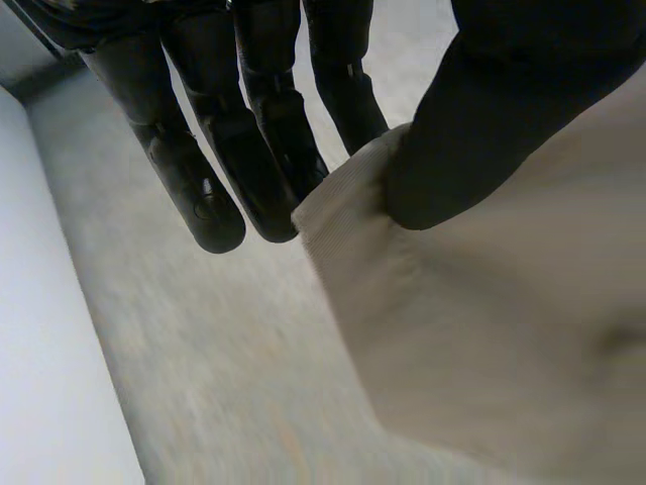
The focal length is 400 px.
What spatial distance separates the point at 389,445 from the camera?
0.515 meters
